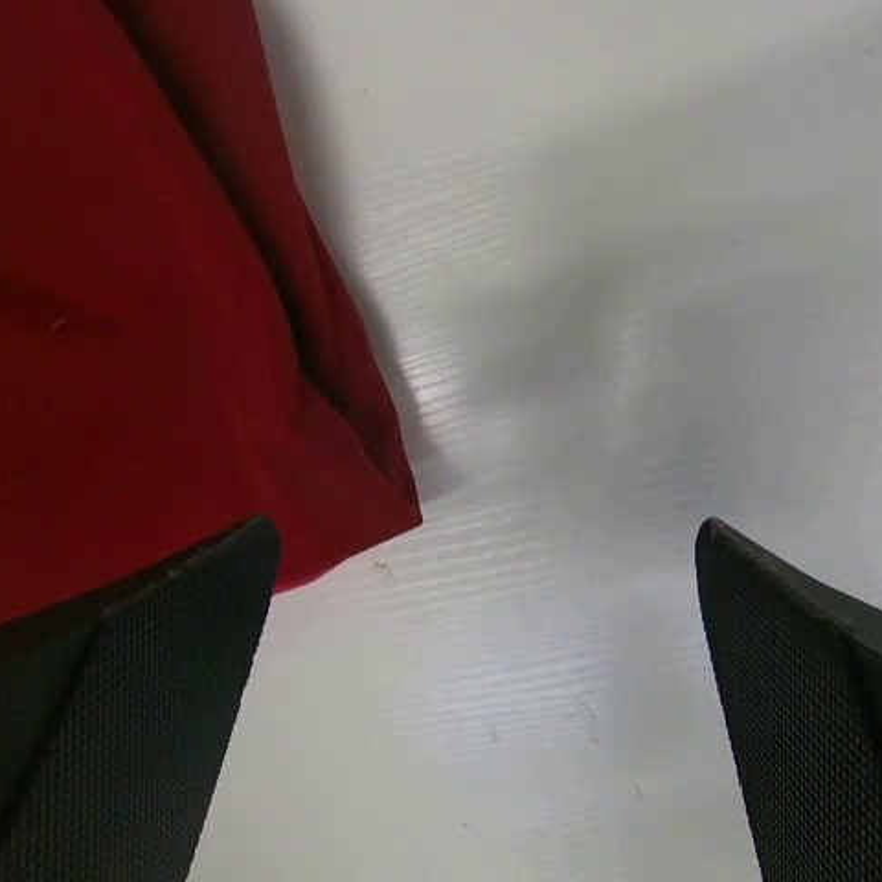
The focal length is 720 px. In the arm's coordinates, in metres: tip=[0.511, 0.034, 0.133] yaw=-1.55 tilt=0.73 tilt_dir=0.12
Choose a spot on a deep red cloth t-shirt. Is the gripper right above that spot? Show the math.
Deep red cloth t-shirt: pixel (89, 313)
Where the gripper would land: (523, 446)
Gap right in the image ≈ -0.127 m
Gap up in the image ≈ 0.046 m
Image right, in the arm's axes = (cos(yaw), sin(yaw)) = (cos(-1.55), sin(-1.55)) = (0.021, -1.000)
Image up, in the arm's axes = (-sin(yaw), cos(yaw)) = (1.000, 0.021)
Move = gap right * image right + gap up * image up = -0.127 * (0.021, -1.000) + 0.046 * (1.000, 0.021) = (0.043, 0.128) m
New position = tip + move = (0.511, 0.034) + (0.043, 0.128) = (0.554, 0.162) m
Distance to move = sqrt(0.043^2 + 0.128^2) = 0.135 m
Lined up (within 0.02 m)? 0.135 >= 0.02, so no
